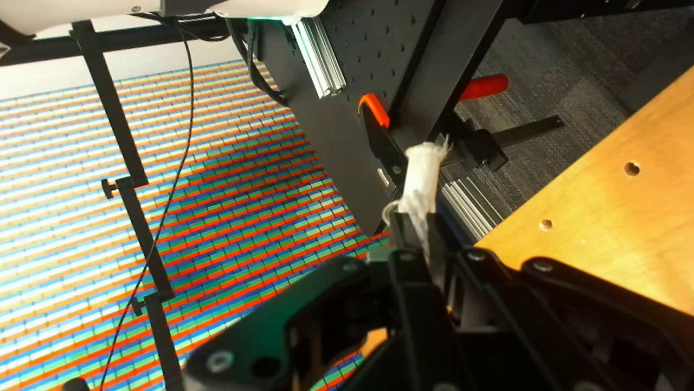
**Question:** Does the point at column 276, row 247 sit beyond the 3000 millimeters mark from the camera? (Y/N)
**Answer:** N.

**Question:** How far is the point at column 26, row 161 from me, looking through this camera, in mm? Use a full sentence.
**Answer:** In camera coordinates, the point at column 26, row 161 has a depth of 1240 millimeters.

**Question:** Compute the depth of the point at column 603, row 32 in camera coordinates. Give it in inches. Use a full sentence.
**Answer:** The distance from the camera to the point at column 603, row 32 is 36.7 inches.

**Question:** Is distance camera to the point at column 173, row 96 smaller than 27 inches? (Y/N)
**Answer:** N.

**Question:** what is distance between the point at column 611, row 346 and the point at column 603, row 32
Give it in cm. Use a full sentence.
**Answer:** The estimated distance from the point at column 603, row 32 to the point at column 611, row 346 is 107.1 centimeters.

